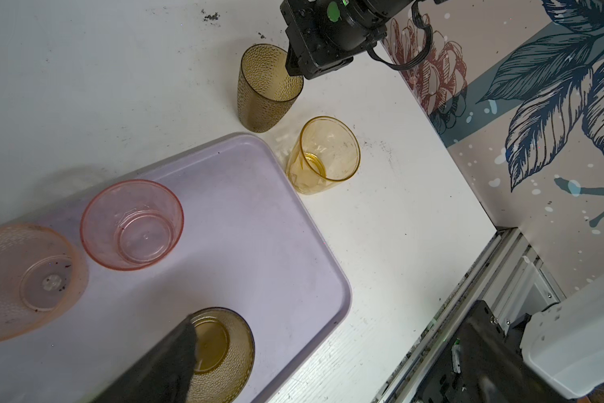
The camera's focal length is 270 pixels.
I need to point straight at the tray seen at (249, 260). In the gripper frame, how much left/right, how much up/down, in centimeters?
left by 9.2 centimeters; down by 14.7 centimeters
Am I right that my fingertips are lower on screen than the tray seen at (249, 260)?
yes
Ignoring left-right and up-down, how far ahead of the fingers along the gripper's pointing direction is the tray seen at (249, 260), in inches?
7.7 inches
